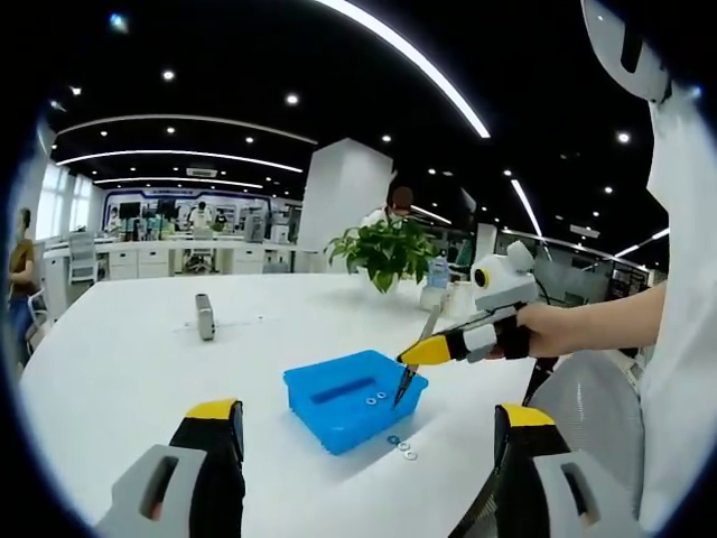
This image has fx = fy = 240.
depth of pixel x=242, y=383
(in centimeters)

30.3

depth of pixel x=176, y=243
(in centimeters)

193.5

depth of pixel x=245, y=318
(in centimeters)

53.8

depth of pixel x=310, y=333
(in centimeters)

53.3

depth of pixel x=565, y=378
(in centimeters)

28.8

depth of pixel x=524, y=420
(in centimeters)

7.4

